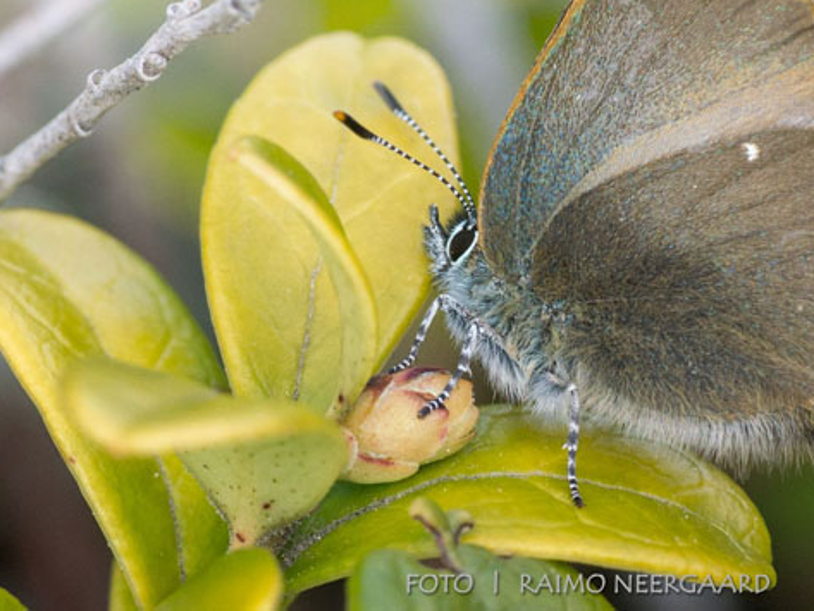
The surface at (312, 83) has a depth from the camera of 6.1 cm.
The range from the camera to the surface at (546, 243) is 6.6 cm.
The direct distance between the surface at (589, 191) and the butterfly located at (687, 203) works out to 0.4 cm.
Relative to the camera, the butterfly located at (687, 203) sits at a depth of 6.5 cm.
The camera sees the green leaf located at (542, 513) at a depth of 5.3 cm.
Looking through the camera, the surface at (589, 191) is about 6.4 cm away.
